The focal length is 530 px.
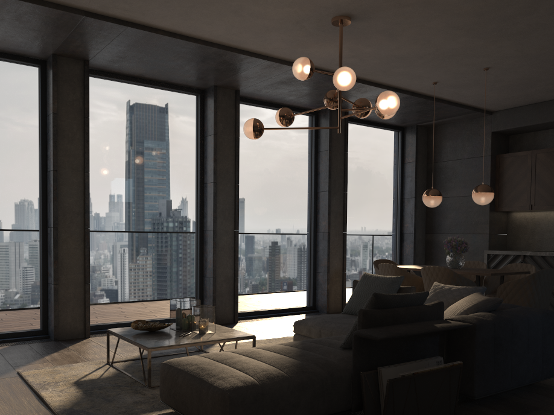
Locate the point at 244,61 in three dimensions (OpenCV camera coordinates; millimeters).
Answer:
(-353, -1558, 5877)

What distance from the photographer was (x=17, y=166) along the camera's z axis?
18.6 feet

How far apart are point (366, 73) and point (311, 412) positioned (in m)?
4.53

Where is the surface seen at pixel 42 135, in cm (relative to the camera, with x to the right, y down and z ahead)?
(-253, -77, 581)

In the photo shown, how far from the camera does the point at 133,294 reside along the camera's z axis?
6.35 meters

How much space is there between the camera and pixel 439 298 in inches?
178

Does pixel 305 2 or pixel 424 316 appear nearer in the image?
pixel 424 316

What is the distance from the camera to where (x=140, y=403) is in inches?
134

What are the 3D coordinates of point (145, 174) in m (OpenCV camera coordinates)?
(-1.60, -0.40, 6.52)

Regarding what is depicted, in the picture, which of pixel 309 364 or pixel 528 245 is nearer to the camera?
pixel 309 364

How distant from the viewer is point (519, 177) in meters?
8.00

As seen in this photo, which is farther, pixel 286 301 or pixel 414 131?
pixel 414 131

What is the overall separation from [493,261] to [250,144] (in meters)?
4.03

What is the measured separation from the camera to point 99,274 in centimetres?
613

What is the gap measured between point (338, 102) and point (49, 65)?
3.15m

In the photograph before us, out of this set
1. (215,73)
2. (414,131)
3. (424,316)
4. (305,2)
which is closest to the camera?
(424,316)

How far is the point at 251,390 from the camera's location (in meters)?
2.75

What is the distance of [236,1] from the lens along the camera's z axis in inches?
179

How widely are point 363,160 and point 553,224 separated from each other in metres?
2.97

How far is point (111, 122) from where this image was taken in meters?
6.31

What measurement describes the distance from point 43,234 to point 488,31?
16.2 ft

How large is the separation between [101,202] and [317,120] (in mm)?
3483

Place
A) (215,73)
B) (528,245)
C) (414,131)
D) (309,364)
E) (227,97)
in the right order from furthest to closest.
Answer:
(414,131), (528,245), (227,97), (215,73), (309,364)
